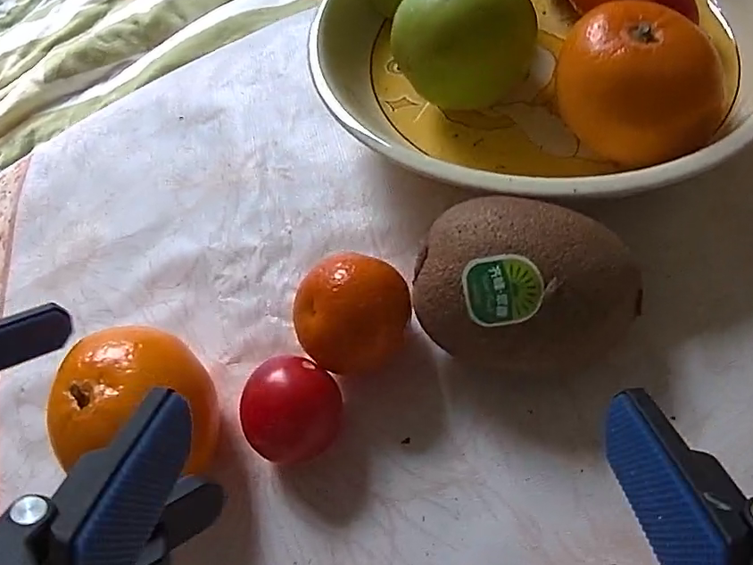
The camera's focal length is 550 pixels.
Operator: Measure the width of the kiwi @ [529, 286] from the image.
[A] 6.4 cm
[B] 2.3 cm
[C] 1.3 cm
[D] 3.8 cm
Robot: A
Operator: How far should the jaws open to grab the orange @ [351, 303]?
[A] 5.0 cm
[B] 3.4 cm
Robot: B
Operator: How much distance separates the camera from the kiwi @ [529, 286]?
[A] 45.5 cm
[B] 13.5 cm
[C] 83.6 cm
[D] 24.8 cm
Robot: B
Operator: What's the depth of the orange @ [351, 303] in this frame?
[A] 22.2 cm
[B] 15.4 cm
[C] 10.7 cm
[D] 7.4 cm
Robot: B
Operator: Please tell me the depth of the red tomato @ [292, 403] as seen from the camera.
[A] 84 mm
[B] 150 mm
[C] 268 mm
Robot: B
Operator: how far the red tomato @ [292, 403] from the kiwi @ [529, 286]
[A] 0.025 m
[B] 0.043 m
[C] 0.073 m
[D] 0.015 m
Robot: C
